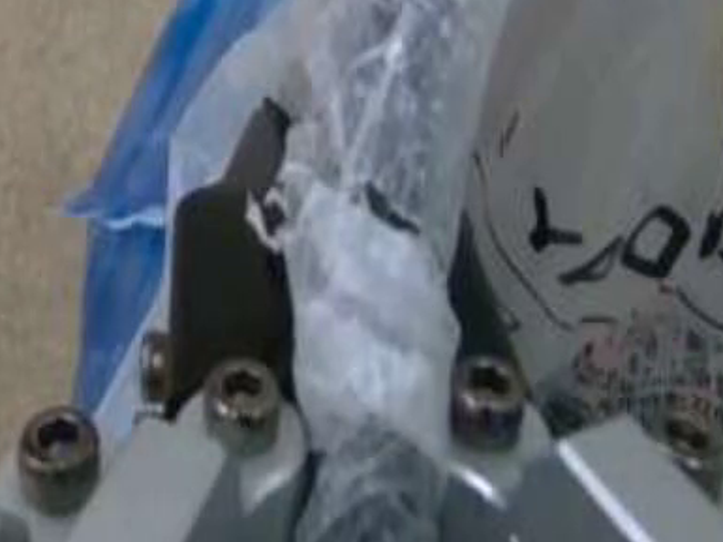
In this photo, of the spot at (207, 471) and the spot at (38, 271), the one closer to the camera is the spot at (207, 471).
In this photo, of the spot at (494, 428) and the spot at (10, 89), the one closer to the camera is the spot at (494, 428).
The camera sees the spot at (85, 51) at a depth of 477 mm.
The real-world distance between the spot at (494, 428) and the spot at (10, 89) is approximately 412 mm.
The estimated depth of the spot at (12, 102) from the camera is 453 mm.
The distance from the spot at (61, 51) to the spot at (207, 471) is 425 mm.
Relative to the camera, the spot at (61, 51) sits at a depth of 471 mm.
